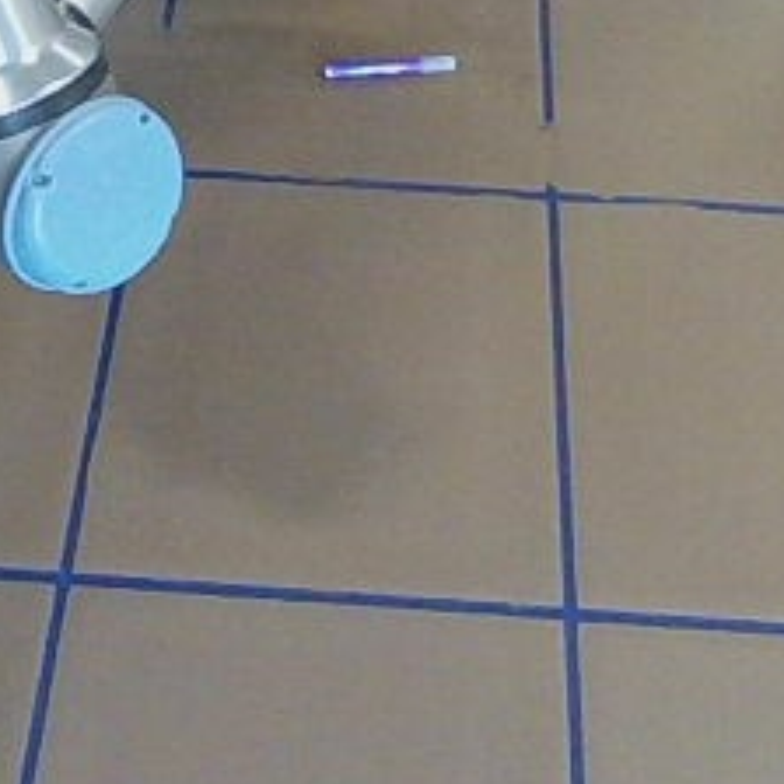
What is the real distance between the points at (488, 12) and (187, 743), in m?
0.79
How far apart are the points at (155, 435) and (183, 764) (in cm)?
26.5
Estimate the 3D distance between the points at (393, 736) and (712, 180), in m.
0.61
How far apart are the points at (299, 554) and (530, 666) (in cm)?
19.7
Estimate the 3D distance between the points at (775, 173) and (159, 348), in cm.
61.7
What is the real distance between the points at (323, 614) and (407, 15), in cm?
64.7
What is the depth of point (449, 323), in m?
1.15
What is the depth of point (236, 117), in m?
1.29
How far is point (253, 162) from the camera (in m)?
1.26
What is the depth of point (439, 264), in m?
1.19
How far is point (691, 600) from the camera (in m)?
1.01
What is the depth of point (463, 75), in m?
1.32
